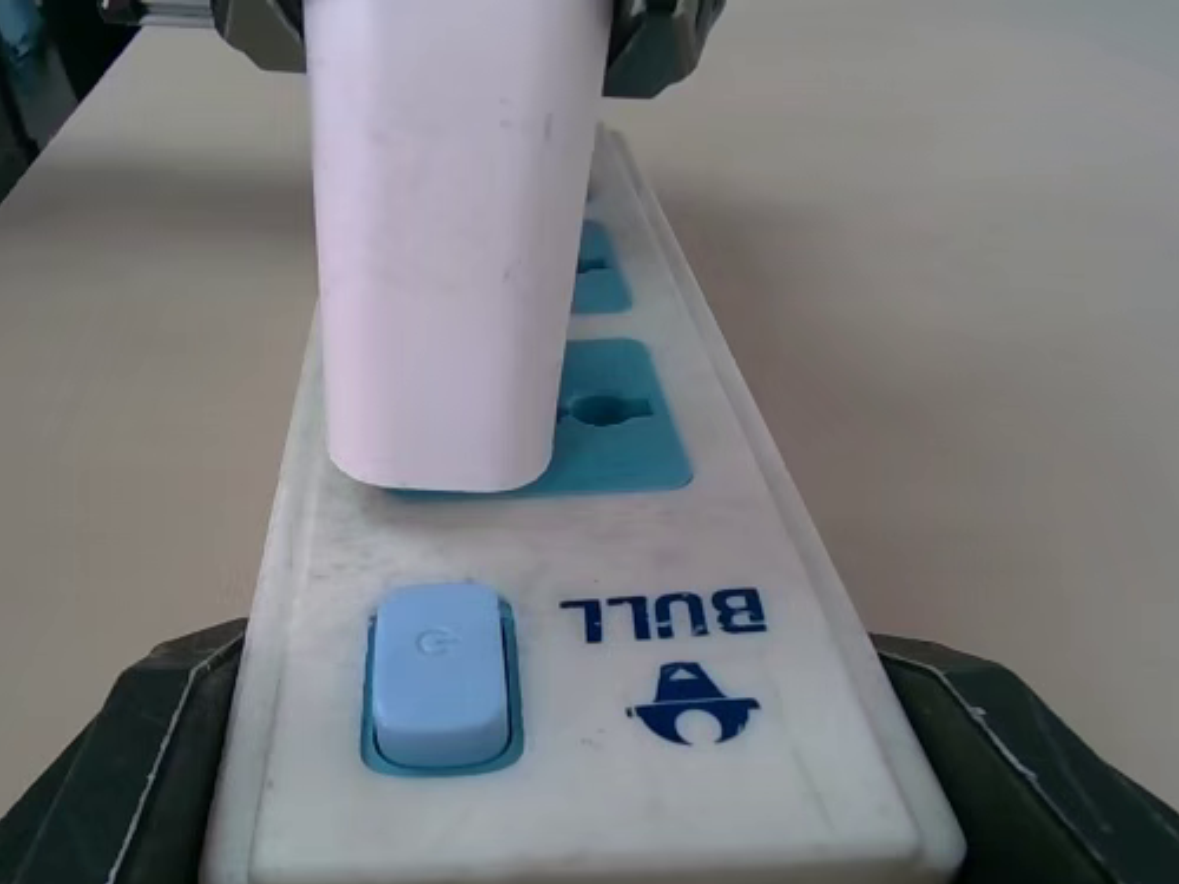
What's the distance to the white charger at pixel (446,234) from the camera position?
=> 7.5cm
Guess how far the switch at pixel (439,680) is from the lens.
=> 7.2cm
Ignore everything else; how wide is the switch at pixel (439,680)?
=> 1.0cm
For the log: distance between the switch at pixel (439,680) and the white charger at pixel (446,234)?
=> 3.6cm
